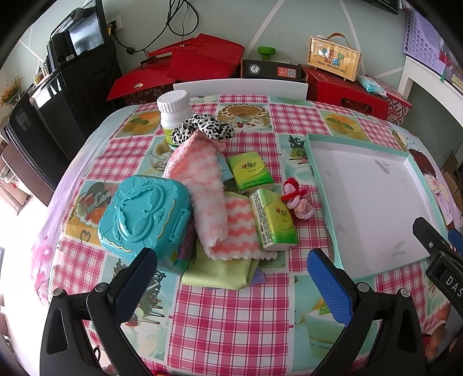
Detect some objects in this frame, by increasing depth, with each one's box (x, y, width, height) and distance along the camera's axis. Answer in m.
teal plastic box: [98, 175, 98, 100]; 0.129 m
green cloth: [182, 239, 77, 51]; 0.158 m
green tissue pack: [249, 188, 50, 63]; 0.163 m
pink striped towel: [209, 192, 52, 68]; 0.166 m
pink knitted doll: [282, 177, 32, 43]; 0.191 m
spotted hair scrunchie: [172, 114, 63, 31]; 0.197 m
white plastic bottle: [157, 90, 37, 60]; 0.225 m
green tissue pack: [227, 152, 47, 42]; 0.227 m
red gift box: [107, 34, 137, 70]; 0.381 m
black cardboard box: [241, 60, 61, 22]; 0.395 m
red gift box: [301, 65, 88, 55]; 0.421 m

